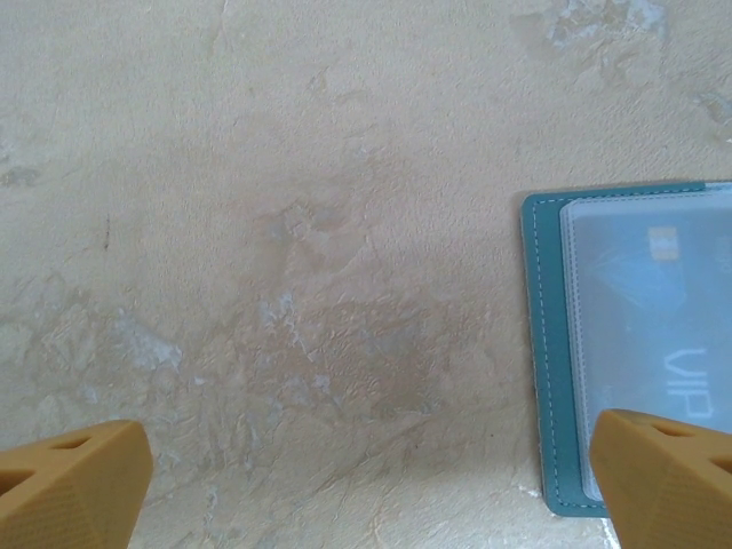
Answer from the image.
lens-to-card holder seen at x=542, y=378 distance: 14.6 centimeters
viewer distance to the point at x=580, y=199: 14.9 centimeters
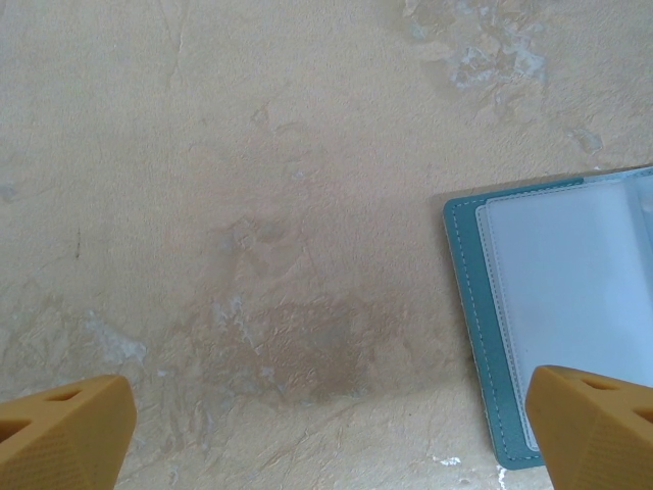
lens-to-card holder seen at x=552, y=307 distance: 15.2 centimeters
viewer distance to the point at x=555, y=344: 15.0 centimeters
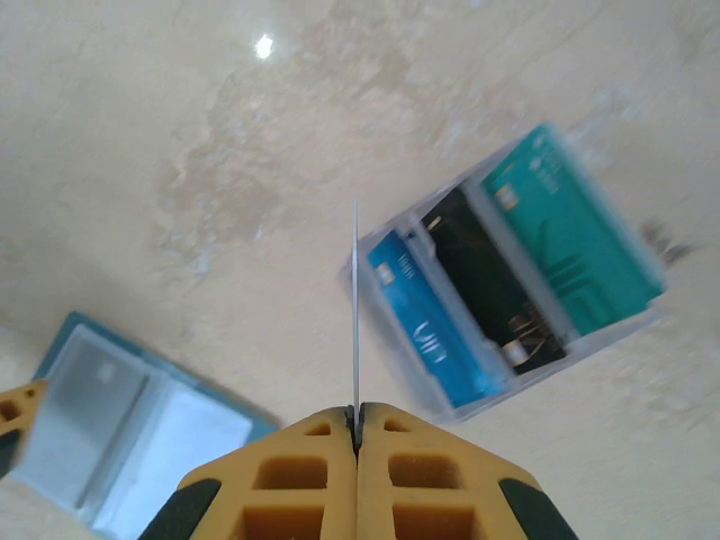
lens-to-point at x=469, y=410 distance: 21.2 centimeters
viewer distance to the point at x=687, y=318: 24.7 centimeters
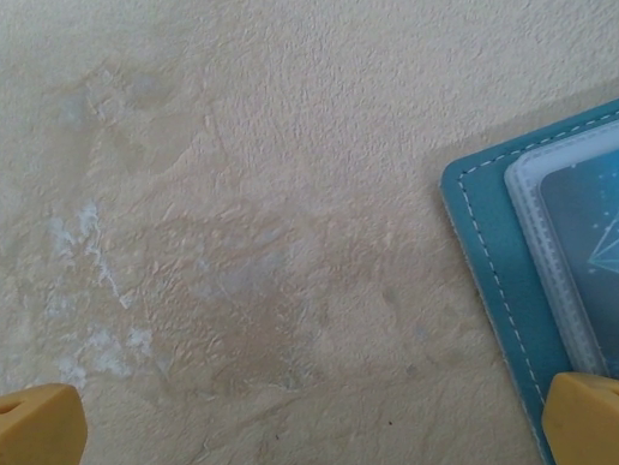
lens-to-bare table seen at x=228, y=183 distance: 11.0 centimeters
viewer distance to the point at x=611, y=311: 8.8 centimeters
